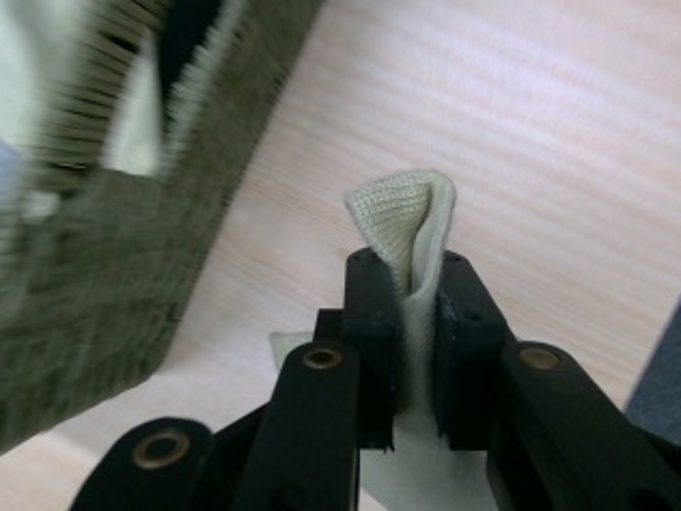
Which is nearer to us in this shot, point (673, 307) or the cream sock at (406, 218)? Answer in a sentence. The nearer to the camera, of point (673, 307) and the cream sock at (406, 218), is the cream sock at (406, 218).
distance from point (100, 186) to the cream sock at (406, 218)? Answer in a sentence. A string stretched from point (100, 186) to the cream sock at (406, 218) would measure 81 mm.
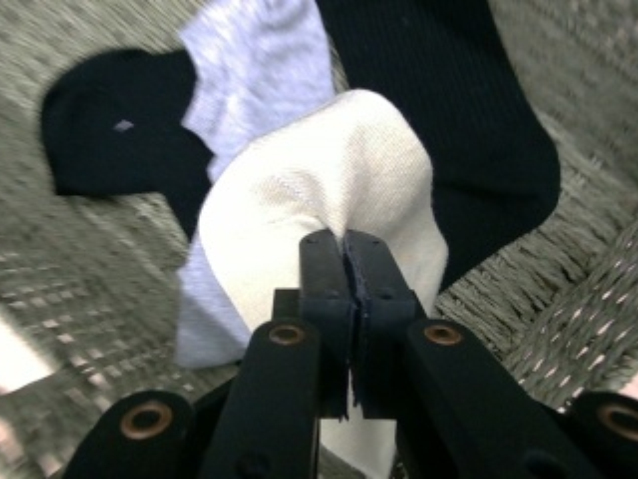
Which is nearer to us in this shot, the cream knitted sock at (318, 200) or the grey sock at (252, 60)? Answer in a sentence. The nearer to the camera, of the cream knitted sock at (318, 200) and the grey sock at (252, 60), is the cream knitted sock.
distance from the cream knitted sock at (318, 200) to point (76, 40)? Answer in a sentence. A string stretched from the cream knitted sock at (318, 200) to point (76, 40) would measure 181 mm.
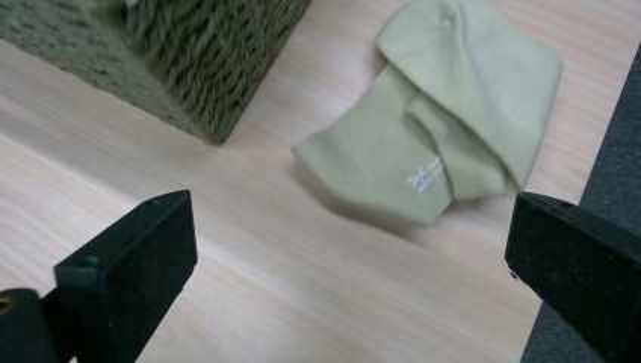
Which is nearer to us in this shot, point (200, 17) or point (269, 233)? Answer in a sentence. The nearer to the camera, of point (200, 17) and point (269, 233), is point (200, 17).
distance from point (490, 226) to point (244, 274)? Answer in a sentence. A string stretched from point (490, 226) to point (244, 274) would measure 140 mm.
